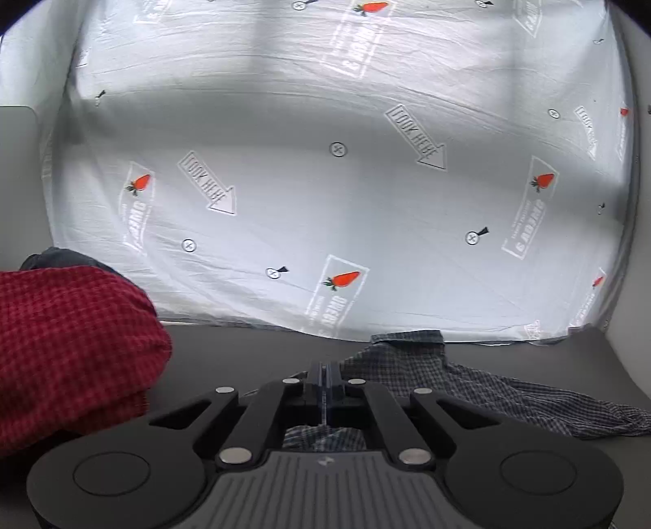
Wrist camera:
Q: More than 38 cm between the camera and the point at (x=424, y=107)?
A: yes
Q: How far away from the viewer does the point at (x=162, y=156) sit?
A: That's 51.3 cm.
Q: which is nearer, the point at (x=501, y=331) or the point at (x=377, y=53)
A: The point at (x=377, y=53) is closest.
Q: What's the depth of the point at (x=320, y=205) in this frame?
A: Looks like 54.1 cm.
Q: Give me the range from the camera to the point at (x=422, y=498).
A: It's roughly 4.6 cm from the lens.
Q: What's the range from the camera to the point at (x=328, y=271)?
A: About 59.8 cm from the camera.
